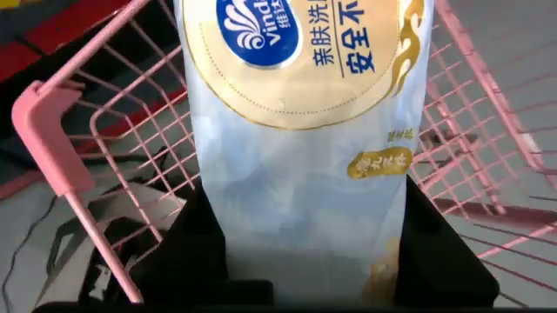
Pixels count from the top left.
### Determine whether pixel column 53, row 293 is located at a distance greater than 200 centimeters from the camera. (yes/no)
No.

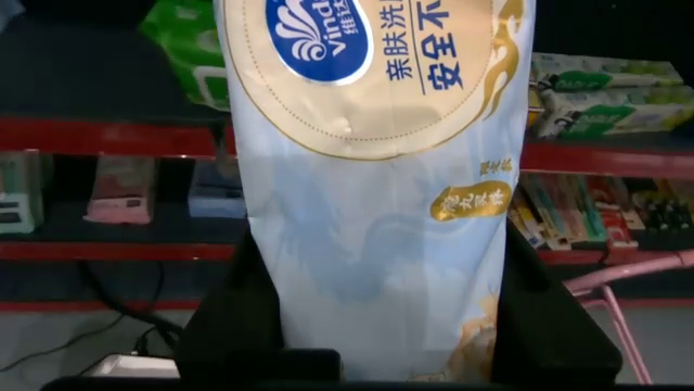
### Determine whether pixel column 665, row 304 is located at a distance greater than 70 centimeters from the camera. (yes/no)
Yes.

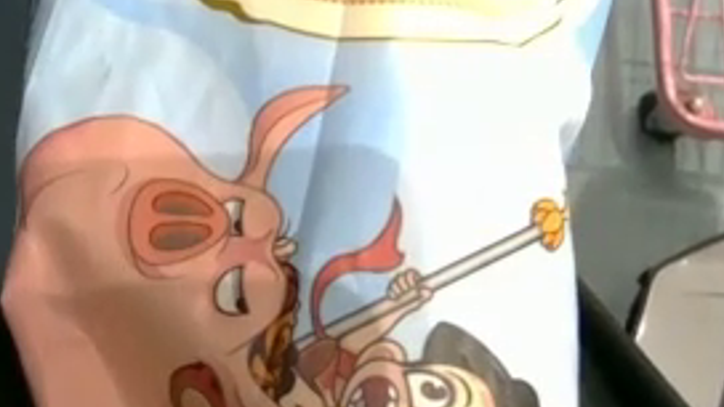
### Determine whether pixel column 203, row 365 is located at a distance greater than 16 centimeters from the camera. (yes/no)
No.

